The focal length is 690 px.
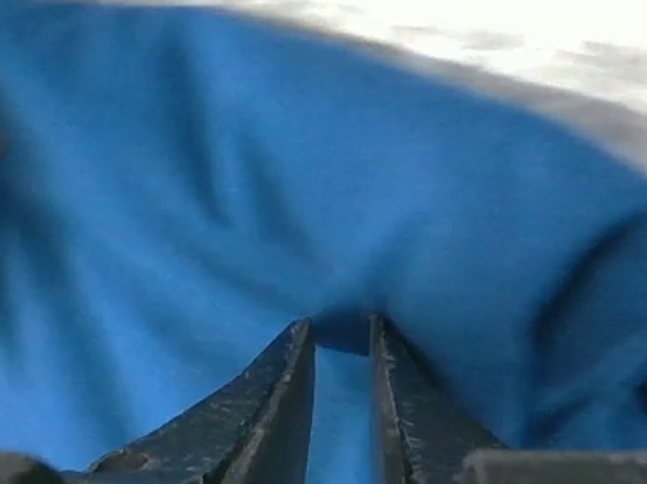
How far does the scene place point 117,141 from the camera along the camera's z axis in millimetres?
175

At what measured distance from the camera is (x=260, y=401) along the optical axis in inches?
3.83

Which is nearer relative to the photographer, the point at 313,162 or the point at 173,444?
the point at 173,444

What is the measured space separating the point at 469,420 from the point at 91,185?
0.130m

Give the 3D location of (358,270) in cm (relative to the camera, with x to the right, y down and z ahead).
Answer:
(0.8, 0.6, 14.5)

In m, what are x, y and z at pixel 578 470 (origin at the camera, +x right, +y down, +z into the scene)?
(0.012, 0.011, 0.033)

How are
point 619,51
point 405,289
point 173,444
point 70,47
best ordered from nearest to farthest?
point 173,444 < point 619,51 < point 405,289 < point 70,47

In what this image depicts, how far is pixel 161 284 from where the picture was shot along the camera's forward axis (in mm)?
182

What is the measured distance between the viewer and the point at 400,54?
0.465 feet

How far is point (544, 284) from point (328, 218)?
0.155ft

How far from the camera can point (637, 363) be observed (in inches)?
4.85

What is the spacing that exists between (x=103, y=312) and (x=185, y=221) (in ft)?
0.149

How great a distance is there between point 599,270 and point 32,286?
0.525 feet

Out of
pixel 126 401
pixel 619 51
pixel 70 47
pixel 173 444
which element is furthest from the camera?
pixel 126 401

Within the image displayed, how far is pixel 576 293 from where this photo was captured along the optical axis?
12.8 cm

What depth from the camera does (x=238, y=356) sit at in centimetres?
17.5

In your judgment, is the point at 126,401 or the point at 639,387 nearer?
the point at 639,387

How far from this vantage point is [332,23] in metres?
0.147

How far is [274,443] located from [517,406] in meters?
0.063

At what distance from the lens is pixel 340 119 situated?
142 mm

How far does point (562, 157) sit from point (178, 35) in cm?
9.2

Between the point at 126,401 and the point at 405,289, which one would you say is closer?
the point at 405,289

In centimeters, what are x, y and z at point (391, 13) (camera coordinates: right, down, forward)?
(1.4, -4.7, 13.9)
